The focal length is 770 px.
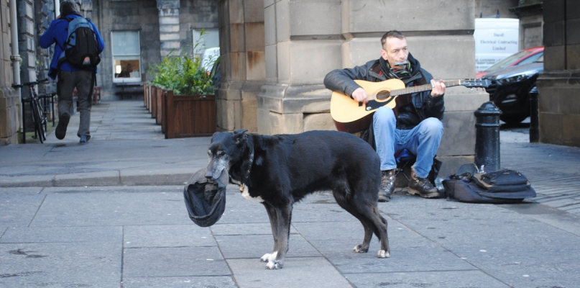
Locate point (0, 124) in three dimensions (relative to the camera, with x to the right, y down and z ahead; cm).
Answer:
(-440, -30, 1167)

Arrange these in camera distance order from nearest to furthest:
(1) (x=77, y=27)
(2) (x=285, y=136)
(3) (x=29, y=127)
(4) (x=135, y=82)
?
(2) (x=285, y=136) < (1) (x=77, y=27) < (3) (x=29, y=127) < (4) (x=135, y=82)

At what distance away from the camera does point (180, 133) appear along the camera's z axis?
13.4 m

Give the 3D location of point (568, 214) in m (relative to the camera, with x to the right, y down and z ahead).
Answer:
(2.40, 0.60, 6.61)

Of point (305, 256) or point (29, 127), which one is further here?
point (29, 127)

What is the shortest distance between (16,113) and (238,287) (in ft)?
31.8

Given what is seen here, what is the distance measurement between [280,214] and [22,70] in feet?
41.6

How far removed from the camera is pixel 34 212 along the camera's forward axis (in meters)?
6.61

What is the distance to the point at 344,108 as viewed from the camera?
23.7 ft

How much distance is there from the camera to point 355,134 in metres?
7.49

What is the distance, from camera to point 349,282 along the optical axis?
4.53 m

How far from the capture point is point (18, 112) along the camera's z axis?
43.4 ft

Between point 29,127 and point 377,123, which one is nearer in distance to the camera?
point 377,123

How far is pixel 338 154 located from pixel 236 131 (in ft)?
2.64

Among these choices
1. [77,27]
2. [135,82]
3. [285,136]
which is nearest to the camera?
[285,136]

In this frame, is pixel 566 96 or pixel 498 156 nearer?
pixel 498 156

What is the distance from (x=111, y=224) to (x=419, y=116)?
3117mm

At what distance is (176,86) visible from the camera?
14539mm

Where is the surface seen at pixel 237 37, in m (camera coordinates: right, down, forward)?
(-0.87, -1.76, 12.75)

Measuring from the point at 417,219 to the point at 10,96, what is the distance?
8.24m

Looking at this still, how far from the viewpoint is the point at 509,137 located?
14.5 metres

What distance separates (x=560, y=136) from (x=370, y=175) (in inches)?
315

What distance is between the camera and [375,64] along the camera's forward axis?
24.4 ft
